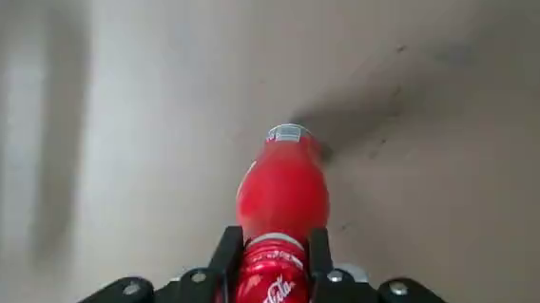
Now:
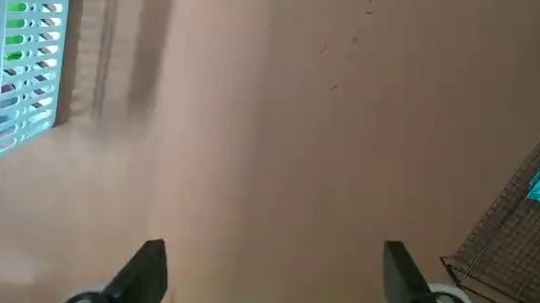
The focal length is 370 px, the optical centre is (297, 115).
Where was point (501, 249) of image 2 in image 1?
out of view
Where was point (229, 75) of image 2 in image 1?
[180, 213]
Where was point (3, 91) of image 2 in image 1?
out of view
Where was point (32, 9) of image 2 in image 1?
out of view
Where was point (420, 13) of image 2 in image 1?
[479, 111]
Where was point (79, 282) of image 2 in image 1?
out of view
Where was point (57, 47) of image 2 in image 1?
out of view
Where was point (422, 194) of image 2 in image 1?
out of view
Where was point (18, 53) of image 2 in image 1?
out of view
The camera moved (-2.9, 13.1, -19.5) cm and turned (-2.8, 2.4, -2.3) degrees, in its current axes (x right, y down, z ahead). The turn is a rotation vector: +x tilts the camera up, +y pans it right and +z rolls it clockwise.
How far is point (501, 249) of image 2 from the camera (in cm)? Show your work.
Match in image 1: out of view, so can't triangulate
Depth ~ 61.0 cm
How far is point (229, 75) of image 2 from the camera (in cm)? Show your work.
Match in image 1: (180, 213)
Lens distortion: small
Corrected for the turn = (180, 213) rotated by (2.8, -2.4, 2.3) degrees = (161, 190)
Disparity in y = 190 - 75 = 115 px
Pixels from centre = 190 - 115 = 75 px
Depth = (focal length * move down - pixels from centre * move ahead) / disparity = (370 * 13.1 - 75 * (-19.5)) / 115 = (4847 - (-1462.5)) / 115 = 6309.5 / 115 = 54.9 cm
